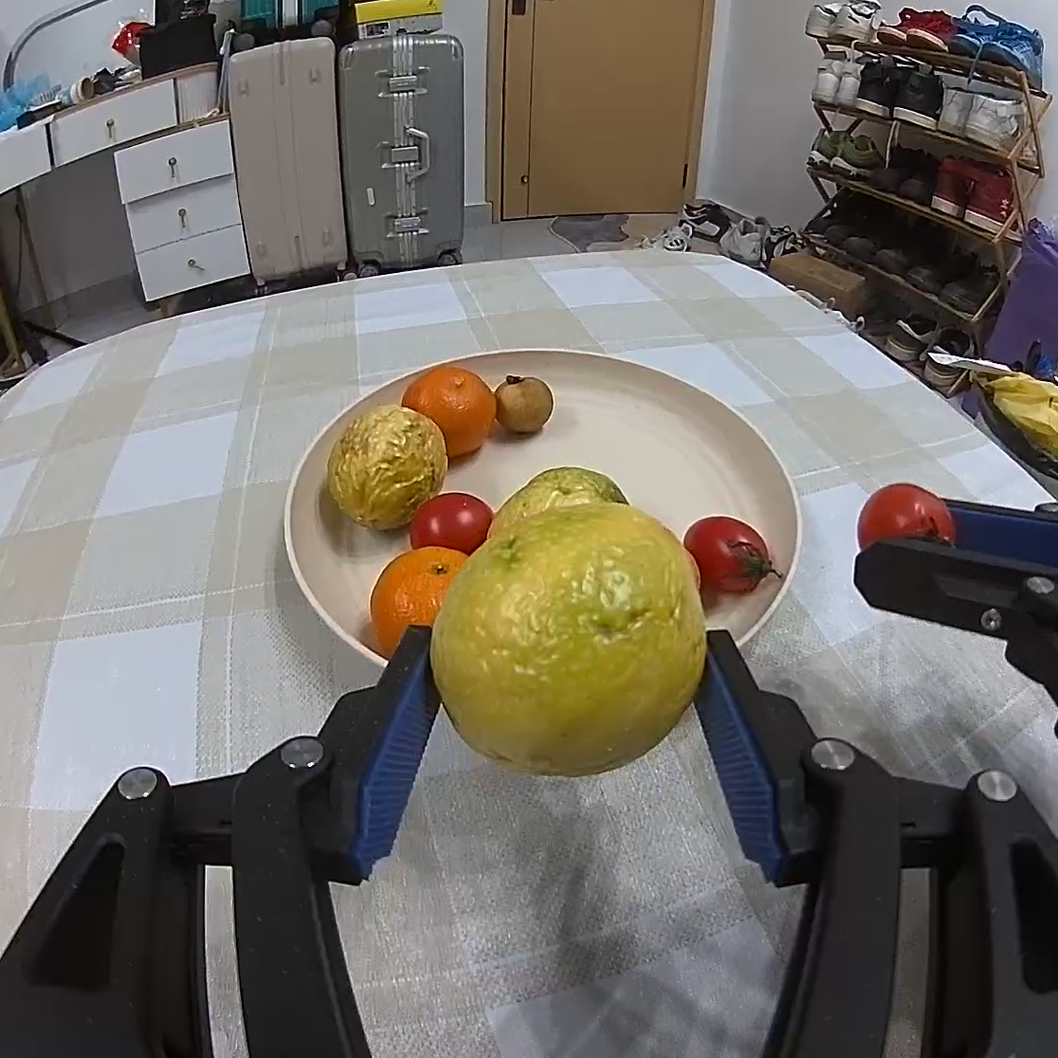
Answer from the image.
Operator: How long would a straight line from the red tomato at (452, 520) to the large yellow-green citrus at (569, 631) be?
Robot: 5.3 inches
Operator: How wide must the gripper open to fit around the large yellow-green citrus at (569, 631)?
Robot: 2.0 inches
Operator: Please tell me whether the red tomato at (452, 520) or the cream plate at (684, 456) is farther from the camera.
Robot: the cream plate
Operator: Okay, the large yellow-green citrus at (569, 631) versus the yellow fruit at (390, 452): which one's closer to the camera?
Robot: the large yellow-green citrus
Operator: The small brown fruit at (526, 405) — depth?
Robot: 11.8 inches
